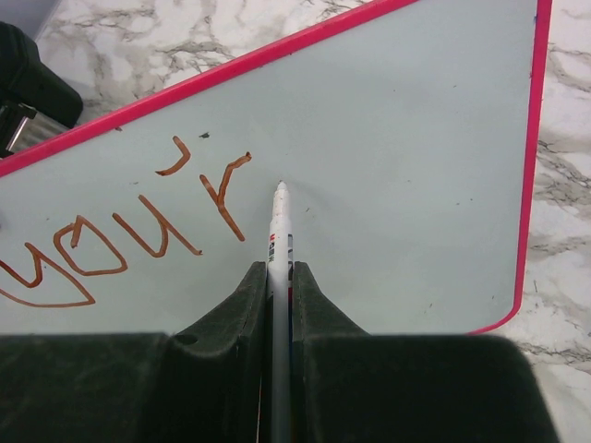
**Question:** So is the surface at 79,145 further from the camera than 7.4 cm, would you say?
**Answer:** Yes

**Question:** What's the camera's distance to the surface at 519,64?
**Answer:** About 17.4 cm

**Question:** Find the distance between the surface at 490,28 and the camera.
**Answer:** About 16.2 cm

